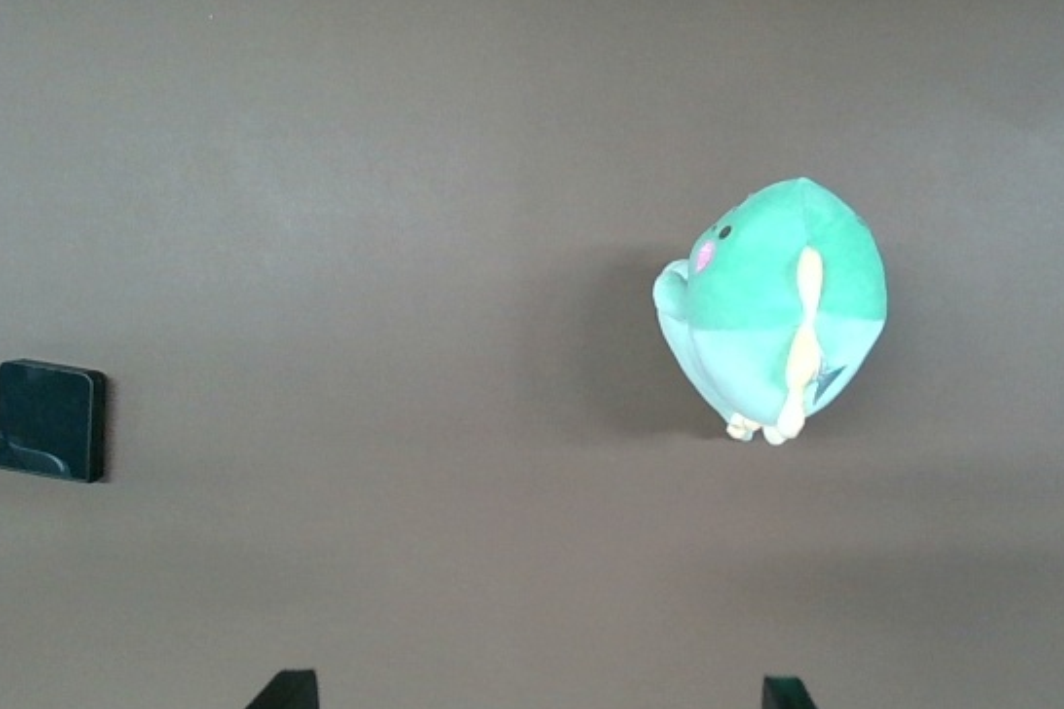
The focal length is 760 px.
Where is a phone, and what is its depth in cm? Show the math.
Pixel: (49, 421)
Edge pixels: (48, 476), (53, 365)
Size in pixels = √((53 - 48)² + (476 - 365)²) = 111 px
Physical size ≈ 8.4 cm
Depth = focal length × physical size / size in pixels = 760 × 8.4 / 111 = 57.5 cm
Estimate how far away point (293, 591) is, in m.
0.584
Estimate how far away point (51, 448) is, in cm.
55.7
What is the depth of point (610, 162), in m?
0.529
